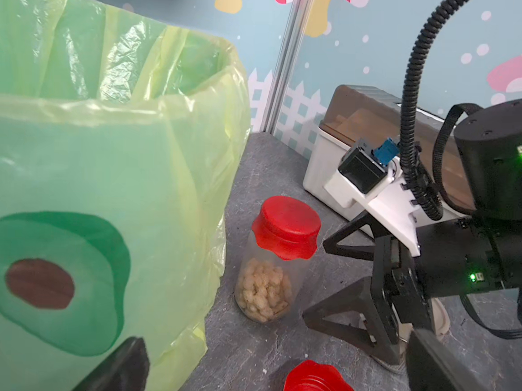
[request] How wide does the red-lidded jar @ (285, 228) measure? A rough figure will do.
[reply] In reality, the red-lidded jar @ (285, 228) is 69 mm wide.
[request] what depth is the green bag @ (43, 121) at
A rough figure will do.
[reply] As far as I can tell, the green bag @ (43, 121) is 70 mm from the camera.
[request] Estimate the distance that separates the green bag @ (43, 121) and the red-lidded jar @ (285, 228). A rough figure will do.
[reply] The actual distance between the green bag @ (43, 121) and the red-lidded jar @ (285, 228) is close to 238 mm.
[request] What does the red-lidded jar @ (285, 228) measure lengthwise? A rough figure will do.
[reply] At its longest, the red-lidded jar @ (285, 228) measures roughly 140 mm.
